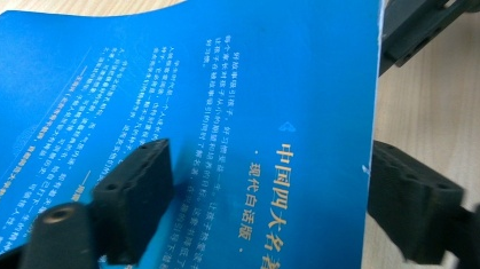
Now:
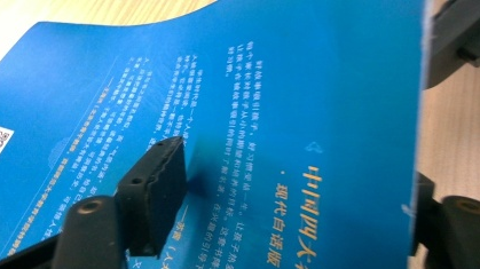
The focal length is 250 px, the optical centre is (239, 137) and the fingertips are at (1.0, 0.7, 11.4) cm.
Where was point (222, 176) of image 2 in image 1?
[197, 160]
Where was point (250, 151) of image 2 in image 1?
[225, 135]
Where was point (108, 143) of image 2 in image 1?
[79, 130]
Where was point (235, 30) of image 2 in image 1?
[214, 23]
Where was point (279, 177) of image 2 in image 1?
[253, 156]
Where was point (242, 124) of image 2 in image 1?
[217, 110]
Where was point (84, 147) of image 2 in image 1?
[53, 134]
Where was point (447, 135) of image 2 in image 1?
[399, 128]
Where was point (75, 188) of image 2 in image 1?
[42, 175]
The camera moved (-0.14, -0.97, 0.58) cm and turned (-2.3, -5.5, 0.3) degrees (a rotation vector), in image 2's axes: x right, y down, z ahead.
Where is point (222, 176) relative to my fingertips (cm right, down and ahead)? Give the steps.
Same point in image 1: (197, 160)
Lens distortion: small
Corrected for the turn = (197, 160) rotated by (2.3, 5.5, -0.3) degrees = (222, 150)
Disparity in y = 150 - 176 = -26 px
Pixels from centre = 150 - 137 = 13 px
Depth = (focal length * move down - pixels from centre * move ahead) / disparity = (250 * (-0.97) - 13 * 0.58) / (-26) = (-242.5 - 7.54) / (-26) = -250.04 / (-26) = 9.6 cm
Right of the camera = (x - centre x) * depth / focal length = (222 - 239) * 9.6 / 250 = -0.7 cm
Down from the camera = (y - centre y) * depth / focal length = (176 - 137) * 9.6 / 250 = 1.5 cm
From the fingertips = (right, down, depth) - fingertips = (-0.7, 1.5, 9.6) - (1.0, 0.7, 11.4) = (-1.7, 0.8, -1.8) cm
Is that point where the fingertips would close? yes
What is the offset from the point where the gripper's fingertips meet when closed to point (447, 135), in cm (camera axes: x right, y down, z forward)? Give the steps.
Same point in image 1: (399, 128)
Lens distortion: small
Corrected for the turn = (399, 128) rotated by (2.3, 5.5, -0.3) degrees = (436, 116)
Disparity in y = 116 - 135 = -19 px
Pixels from centre = 116 - 137 = -21 px
Depth = (focal length * move down - pixels from centre * move ahead) / disparity = (250 * (-0.97) - (-21) * 0.58) / (-19) = (-242.5 - (-12.18)) / (-19) = -230.32 / (-19) = 12.1 cm
Right of the camera = (x - centre x) * depth / focal length = (447 - 239) * 12.1 / 250 = 10.1 cm
Down from the camera = (y - centre y) * depth / focal length = (135 - 137) * 12.1 / 250 = -0.1 cm
From the fingertips = (right, down, depth) - fingertips = (10.1, -0.1, 12.1) - (1.0, 0.7, 11.4) = (9.1, -0.8, 0.7) cm
Is that point where the fingertips would close? no
